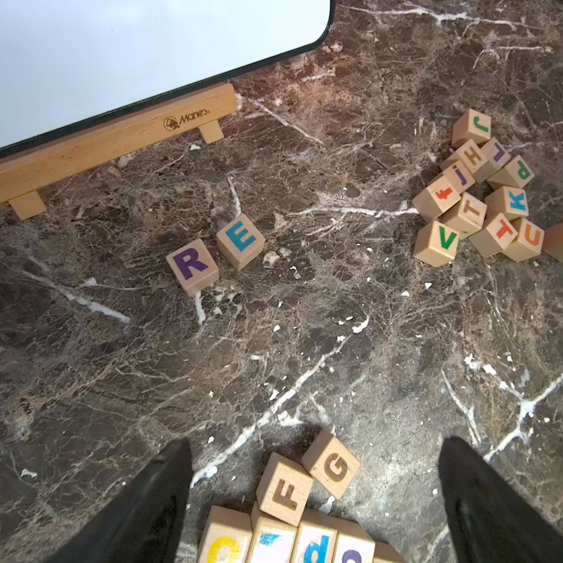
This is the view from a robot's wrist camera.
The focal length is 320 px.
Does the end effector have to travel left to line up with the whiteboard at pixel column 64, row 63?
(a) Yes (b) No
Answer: (a) Yes
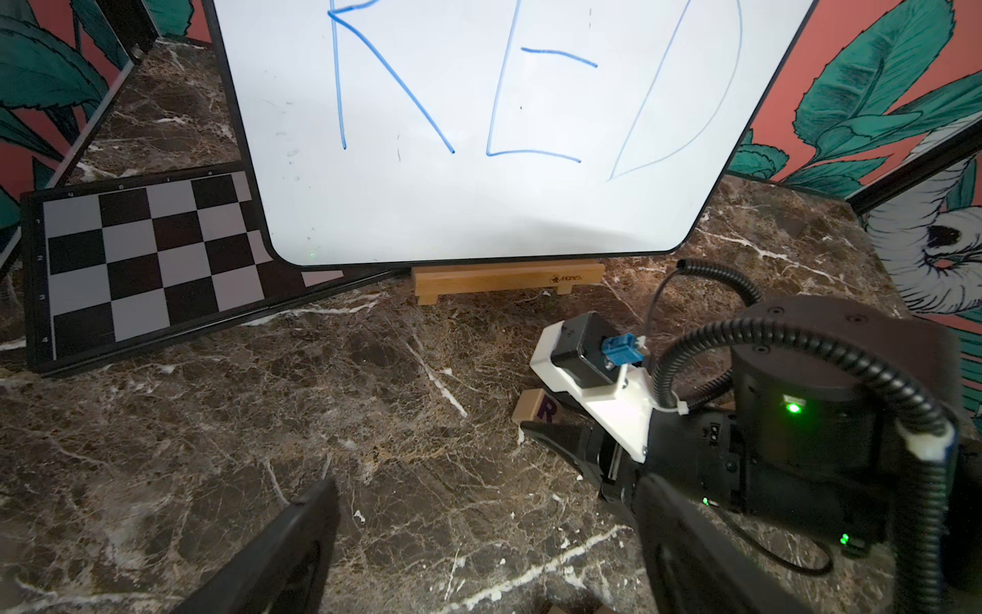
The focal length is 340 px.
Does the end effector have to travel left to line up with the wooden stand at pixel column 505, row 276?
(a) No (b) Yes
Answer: (a) No
